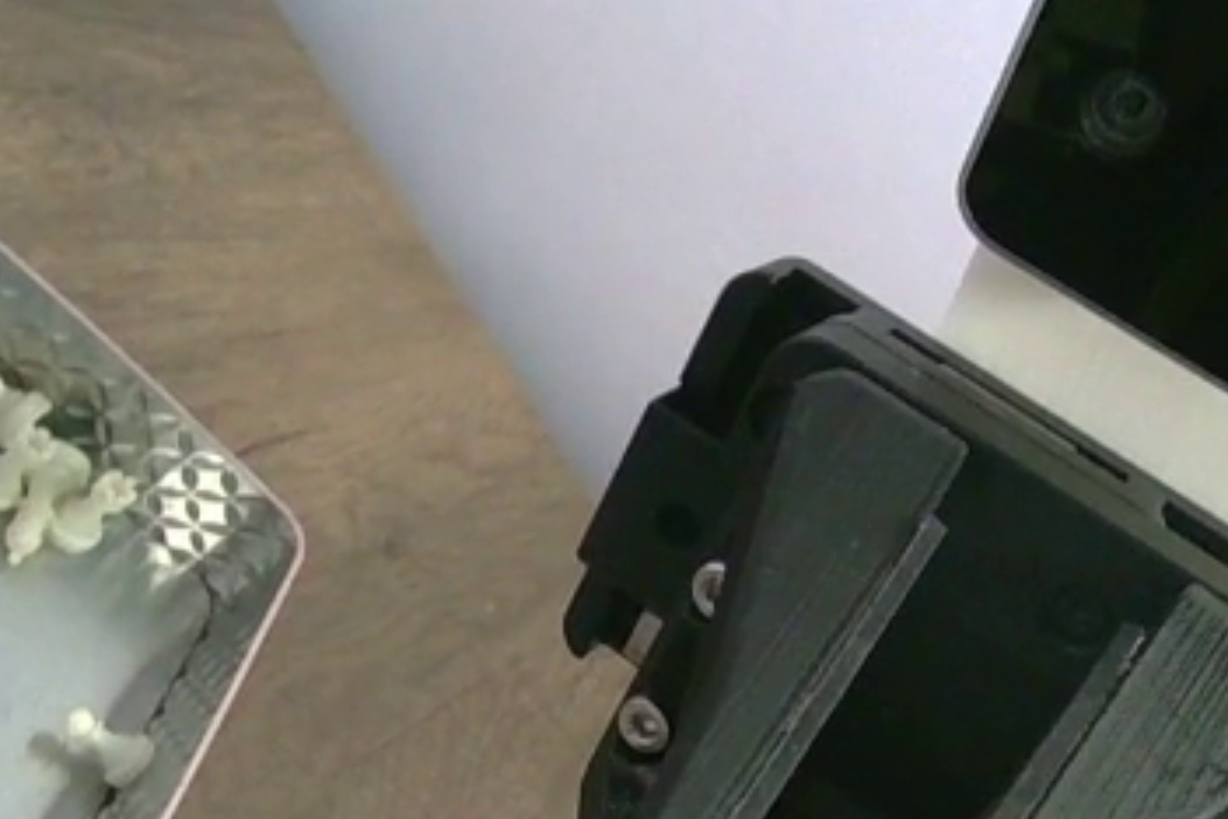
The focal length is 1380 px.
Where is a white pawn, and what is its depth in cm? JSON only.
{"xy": [124, 754], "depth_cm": 37.1}
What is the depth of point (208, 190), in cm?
54.7
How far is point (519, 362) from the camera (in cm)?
73.7
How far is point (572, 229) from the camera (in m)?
0.71
